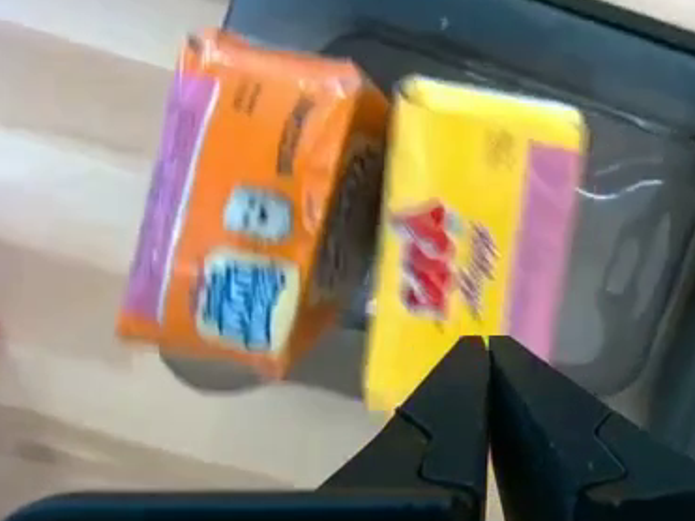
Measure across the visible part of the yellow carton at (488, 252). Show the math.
Real size ≈ 4.3 cm
Endpoints: (381, 241), (567, 261)
Apparent size = √((567 - 381)² + (261 - 241)²) = 187 px
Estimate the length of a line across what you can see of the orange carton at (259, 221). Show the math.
Real size ≈ 6.8 cm
Endpoints: (229, 356), (298, 55)
Apparent size = √((298 - 229)² + (356 - 55)²) = 309 px
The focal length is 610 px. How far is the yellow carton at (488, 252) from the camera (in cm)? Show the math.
Distance from the camera = focal length × real size / apparent size = 610 × 4.3 / 187 = 14.0 cm
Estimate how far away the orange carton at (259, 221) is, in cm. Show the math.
Distance from the camera = focal length × real size / apparent size = 610 × 6.8 / 309 = 13.4 cm
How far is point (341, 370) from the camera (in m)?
0.274
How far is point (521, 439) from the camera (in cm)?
8.0
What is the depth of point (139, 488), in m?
0.280
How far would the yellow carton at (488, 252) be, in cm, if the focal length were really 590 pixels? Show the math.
Distance from the camera = focal length × real size / apparent size = 590 × 4.3 / 187 = 13.6 cm
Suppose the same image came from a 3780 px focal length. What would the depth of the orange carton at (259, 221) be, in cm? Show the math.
Distance from the camera = focal length × real size / apparent size = 3780 × 6.8 / 309 = 83.2 cm
